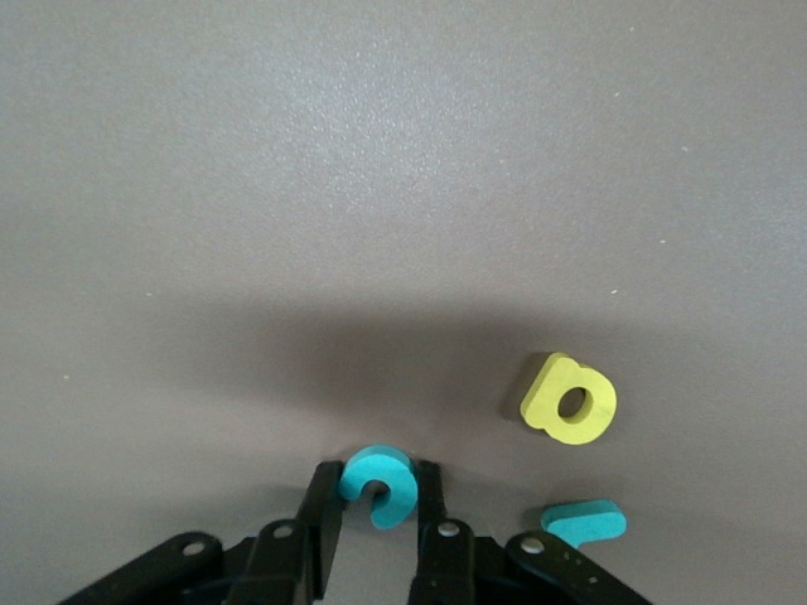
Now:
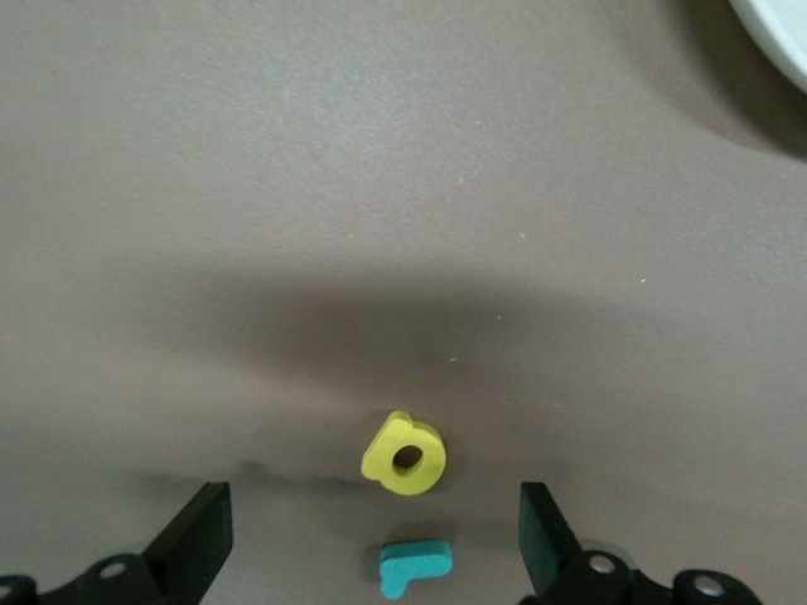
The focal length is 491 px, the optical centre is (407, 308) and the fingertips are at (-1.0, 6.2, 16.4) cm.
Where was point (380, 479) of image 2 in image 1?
[545, 428]
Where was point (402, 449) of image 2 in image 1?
[568, 392]
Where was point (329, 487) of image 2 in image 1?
[482, 446]
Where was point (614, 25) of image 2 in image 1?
out of view
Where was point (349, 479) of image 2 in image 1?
[506, 434]
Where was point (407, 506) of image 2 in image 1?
[571, 461]
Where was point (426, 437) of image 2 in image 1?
[595, 377]
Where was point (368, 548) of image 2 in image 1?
[527, 513]
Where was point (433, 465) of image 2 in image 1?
[603, 409]
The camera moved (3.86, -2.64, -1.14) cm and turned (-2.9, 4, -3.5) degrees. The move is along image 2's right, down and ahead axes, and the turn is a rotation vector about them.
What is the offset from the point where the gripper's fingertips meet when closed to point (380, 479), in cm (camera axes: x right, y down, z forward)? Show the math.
Same point in image 1: (545, 428)
Lens distortion: small
With the camera's turn undone = (545, 428) rotated by (2.9, -4, 3.5) degrees = (501, 407)
Parallax in x = 501 - 380 = 121 px
Pixels from centre = 501 - 407 = 94 px
Depth = (focal length · move right - pixels from centre · move ahead) / parallax = (491 · 3.86 - 94 · (-1.14)) / 121 = (1895.26 - (-107.16)) / 121 = 2002.42 / 121 = 16.5 cm
Right of the camera = (x - centre x) · depth / focal length = (380 - 407) · 16.5 / 491 = -0.9 cm
Down from the camera = (y - centre y) · depth / focal length = (479 - 308) · 16.5 / 491 = 5.7 cm
From the fingertips = (right, down, depth) - fingertips = (-0.9, 5.7, 16.5) - (-1.0, 6.2, 16.4) = (0.1, -0.5, 0.1) cm
Between the fingers? yes
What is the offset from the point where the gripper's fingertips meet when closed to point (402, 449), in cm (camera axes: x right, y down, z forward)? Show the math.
Same point in image 1: (568, 392)
Lens distortion: small
With the camera's turn undone = (568, 392) rotated by (2.9, -4, 3.5) degrees = (525, 374)
Parallax in x = 525 - 402 = 123 px
Pixels from centre = 525 - 407 = 118 px
Depth = (focal length · move right - pixels from centre · move ahead) / parallax = (491 · 3.86 - 118 · (-1.14)) / 123 = (1895.26 - (-134.52)) / 123 = 2029.78 / 123 = 16.5 cm
Right of the camera = (x - centre x) · depth / focal length = (402 - 407) · 16.5 / 491 = -0.2 cm
Down from the camera = (y - centre y) · depth / focal length = (449 - 308) · 16.5 / 491 = 4.7 cm
From the fingertips = (right, down, depth) - fingertips = (-0.2, 4.7, 16.5) - (-1.0, 6.2, 16.4) = (0.8, -1.5, 0.1) cm
Between the fingers? maybe
